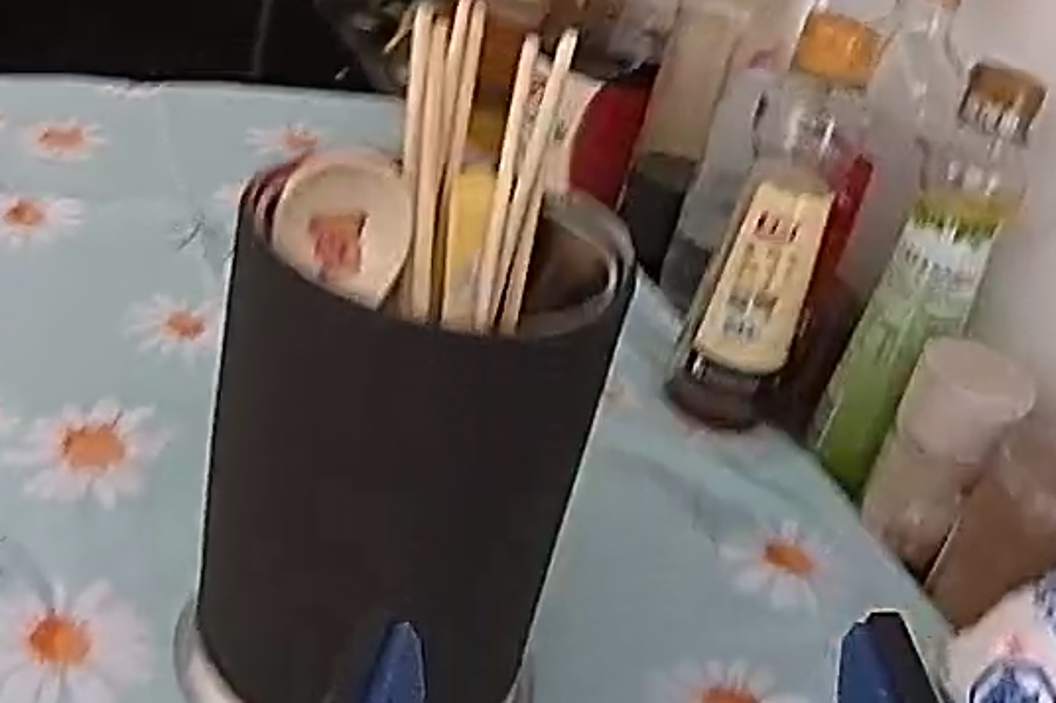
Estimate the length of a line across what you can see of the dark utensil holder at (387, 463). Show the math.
Actual size: about 9.9 cm
Edge pixels: (212, 438), (574, 482)
Apparent size = sqrt((574 - 212)^2 + (482 - 438)^2) = 365 px
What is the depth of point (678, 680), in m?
0.428
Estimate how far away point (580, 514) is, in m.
0.500
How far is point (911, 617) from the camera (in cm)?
48.5
